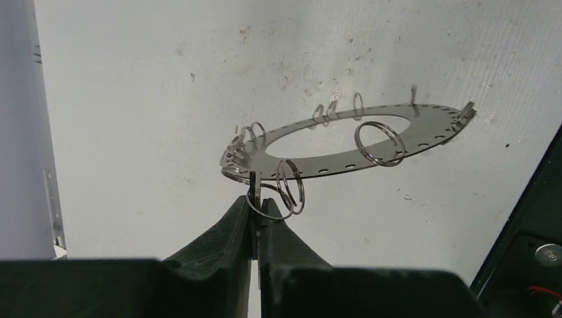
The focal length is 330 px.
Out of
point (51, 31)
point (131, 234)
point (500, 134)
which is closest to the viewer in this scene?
point (500, 134)

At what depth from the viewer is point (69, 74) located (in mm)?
511

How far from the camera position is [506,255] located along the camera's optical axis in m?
0.392

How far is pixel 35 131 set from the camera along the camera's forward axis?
0.585 m

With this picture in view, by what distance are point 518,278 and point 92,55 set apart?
2.121 ft

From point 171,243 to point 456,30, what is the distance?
1.695 feet

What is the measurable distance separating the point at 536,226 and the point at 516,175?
6.6 centimetres

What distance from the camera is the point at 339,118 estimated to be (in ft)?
1.289

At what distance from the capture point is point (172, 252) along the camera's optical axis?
22.63 inches

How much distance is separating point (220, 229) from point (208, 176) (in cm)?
40.4

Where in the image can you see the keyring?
(329, 164)

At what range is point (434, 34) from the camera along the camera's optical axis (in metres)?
0.342

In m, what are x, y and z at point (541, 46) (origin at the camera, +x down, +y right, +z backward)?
(-0.106, 0.246, -0.320)

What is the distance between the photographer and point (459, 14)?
1.083 feet

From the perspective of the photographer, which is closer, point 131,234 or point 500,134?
point 500,134

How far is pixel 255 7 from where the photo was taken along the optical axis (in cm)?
38.8

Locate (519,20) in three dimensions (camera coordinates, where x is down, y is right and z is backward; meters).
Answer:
(-0.130, 0.225, -0.318)

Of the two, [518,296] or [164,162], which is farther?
[164,162]
